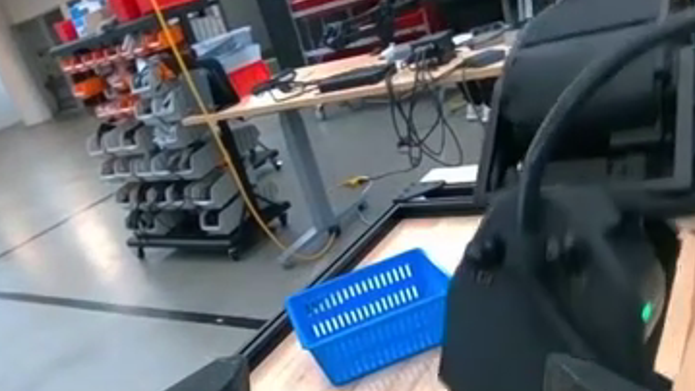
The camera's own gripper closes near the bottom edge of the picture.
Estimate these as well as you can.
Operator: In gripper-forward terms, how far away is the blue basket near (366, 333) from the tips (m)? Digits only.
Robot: 0.412
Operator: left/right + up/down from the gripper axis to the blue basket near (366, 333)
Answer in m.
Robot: right: 0.009, down: 0.181
